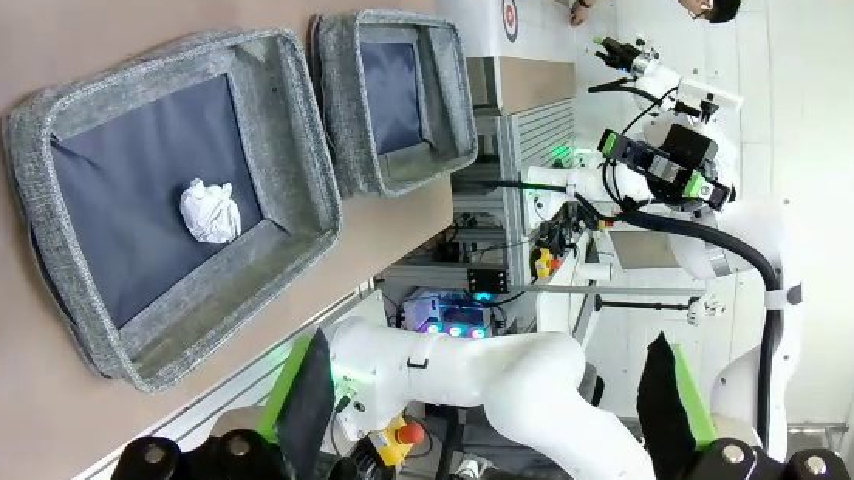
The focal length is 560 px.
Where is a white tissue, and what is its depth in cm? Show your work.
Location: (211, 216)
Opposite edges: (210, 186), (210, 242)
Apparent size = 242 - 186 = 56 px
Actual size ≈ 5.6 cm
Depth = focal length × actual size / apparent size = 560 × 5.6 / 56 = 56.0 cm
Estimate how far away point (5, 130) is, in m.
0.33
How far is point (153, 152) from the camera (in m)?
0.50
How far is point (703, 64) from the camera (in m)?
2.14
